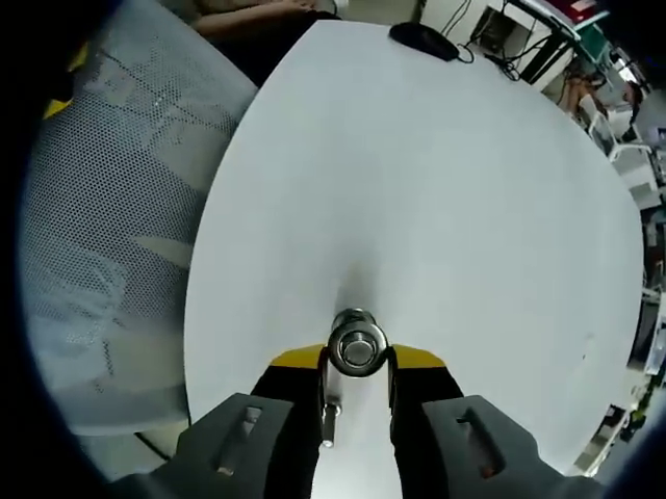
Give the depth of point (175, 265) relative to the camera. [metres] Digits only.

0.194

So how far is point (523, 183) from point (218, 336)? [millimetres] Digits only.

390

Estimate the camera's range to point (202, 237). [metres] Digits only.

0.190

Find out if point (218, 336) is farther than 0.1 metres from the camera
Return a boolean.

True

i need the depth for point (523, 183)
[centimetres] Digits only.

20.2

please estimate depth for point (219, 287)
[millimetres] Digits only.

185

